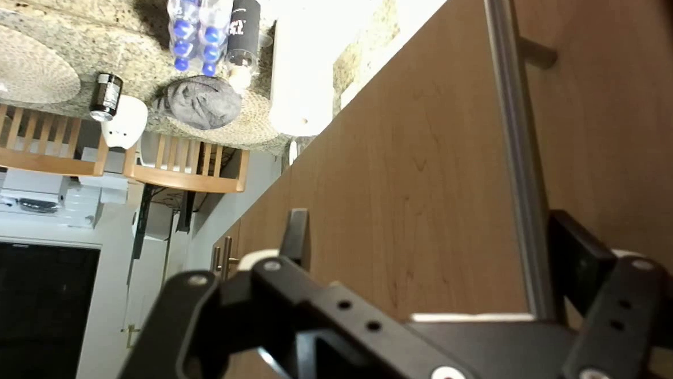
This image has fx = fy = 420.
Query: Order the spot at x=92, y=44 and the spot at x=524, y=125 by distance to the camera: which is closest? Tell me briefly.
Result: The nearer one is the spot at x=524, y=125.
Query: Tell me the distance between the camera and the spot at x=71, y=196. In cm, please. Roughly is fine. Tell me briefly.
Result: It's about 431 cm away.
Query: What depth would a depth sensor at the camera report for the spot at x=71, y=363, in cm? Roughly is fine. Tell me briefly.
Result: It's roughly 399 cm from the lens.
